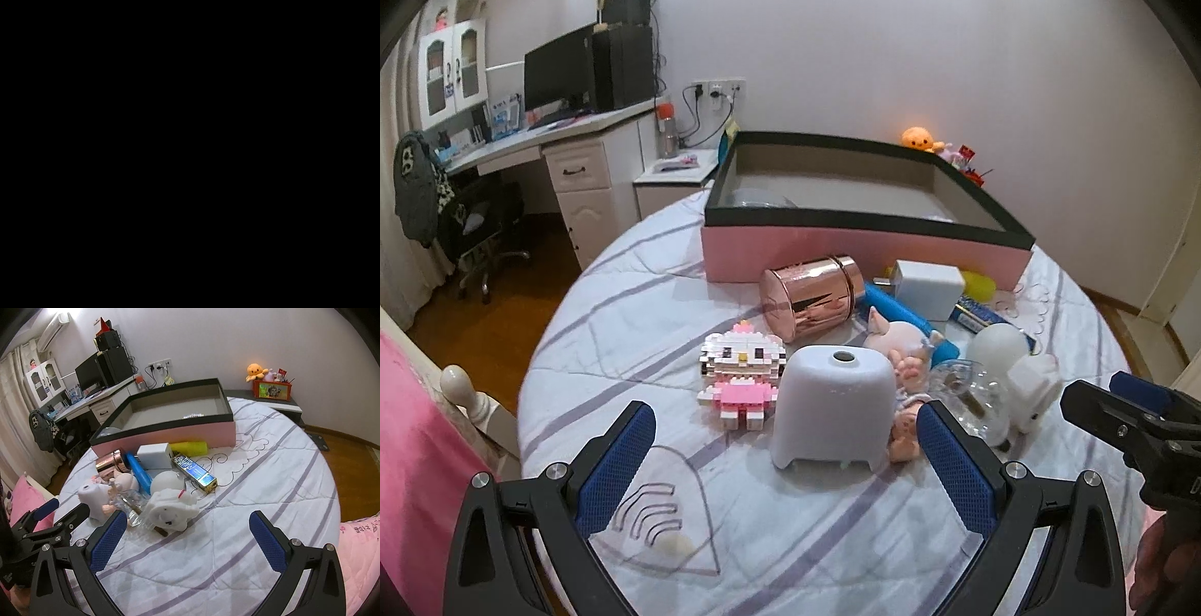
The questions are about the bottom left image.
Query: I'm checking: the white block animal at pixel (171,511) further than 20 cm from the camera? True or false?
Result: False.
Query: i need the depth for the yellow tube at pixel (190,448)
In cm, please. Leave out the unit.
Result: 22.5
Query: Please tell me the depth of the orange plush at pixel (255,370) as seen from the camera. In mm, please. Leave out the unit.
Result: 852
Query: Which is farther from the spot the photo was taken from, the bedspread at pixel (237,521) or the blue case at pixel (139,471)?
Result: blue case
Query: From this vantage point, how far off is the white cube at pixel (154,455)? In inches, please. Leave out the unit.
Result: 8.3
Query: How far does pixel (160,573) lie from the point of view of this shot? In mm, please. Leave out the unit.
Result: 126
